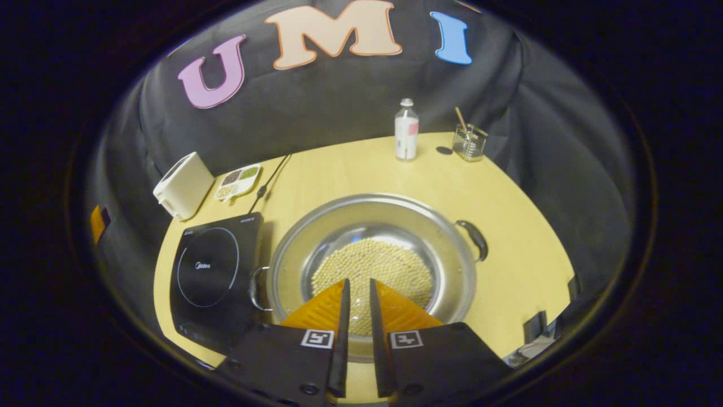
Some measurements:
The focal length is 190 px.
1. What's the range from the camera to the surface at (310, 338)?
5.9 centimeters
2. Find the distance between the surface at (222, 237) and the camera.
27.7 centimeters
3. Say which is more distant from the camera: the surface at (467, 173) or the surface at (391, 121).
The surface at (391, 121)
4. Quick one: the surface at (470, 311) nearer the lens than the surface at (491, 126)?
Yes
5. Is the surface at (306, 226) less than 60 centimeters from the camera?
Yes
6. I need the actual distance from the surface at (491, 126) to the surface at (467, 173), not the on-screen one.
44.1 centimeters
